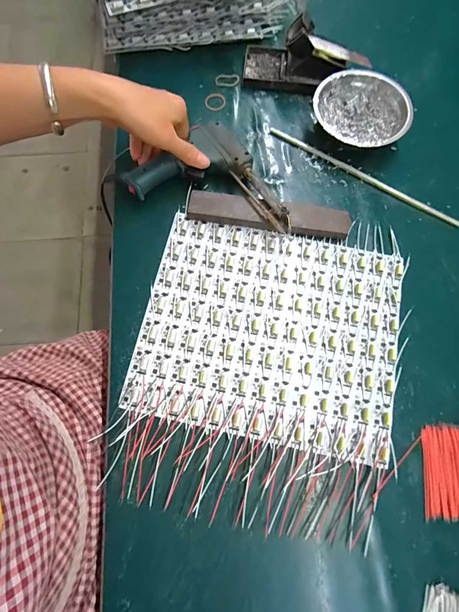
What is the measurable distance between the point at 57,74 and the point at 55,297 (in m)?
0.985

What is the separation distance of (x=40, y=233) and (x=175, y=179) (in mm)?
1085

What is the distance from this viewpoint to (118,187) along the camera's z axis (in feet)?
1.268

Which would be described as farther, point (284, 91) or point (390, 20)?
point (390, 20)

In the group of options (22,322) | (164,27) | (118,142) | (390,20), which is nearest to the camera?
(118,142)

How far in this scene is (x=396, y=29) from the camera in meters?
0.496

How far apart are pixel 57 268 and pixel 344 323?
1130 millimetres

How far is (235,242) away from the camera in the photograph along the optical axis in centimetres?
38.0

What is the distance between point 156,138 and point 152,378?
26.5 cm

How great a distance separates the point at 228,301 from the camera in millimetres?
360

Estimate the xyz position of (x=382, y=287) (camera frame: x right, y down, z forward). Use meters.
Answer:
(0.186, -0.022, 0.368)

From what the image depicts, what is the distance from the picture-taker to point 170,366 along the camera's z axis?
0.338 metres

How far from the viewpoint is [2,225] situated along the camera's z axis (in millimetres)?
1253

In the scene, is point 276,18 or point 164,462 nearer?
point 164,462

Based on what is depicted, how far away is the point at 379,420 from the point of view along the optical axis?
329 mm

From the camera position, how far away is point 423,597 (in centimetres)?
28.7

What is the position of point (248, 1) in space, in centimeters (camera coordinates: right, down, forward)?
(2.7, -43.6, 43.4)

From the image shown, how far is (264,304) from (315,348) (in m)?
0.077

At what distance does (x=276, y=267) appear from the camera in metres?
0.372

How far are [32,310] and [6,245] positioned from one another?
0.302 meters

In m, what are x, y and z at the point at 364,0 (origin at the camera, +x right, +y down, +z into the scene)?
(0.221, -0.502, 0.498)

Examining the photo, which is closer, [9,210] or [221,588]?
[221,588]

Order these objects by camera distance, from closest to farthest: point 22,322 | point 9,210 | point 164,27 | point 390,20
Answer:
point 164,27 < point 390,20 < point 22,322 < point 9,210
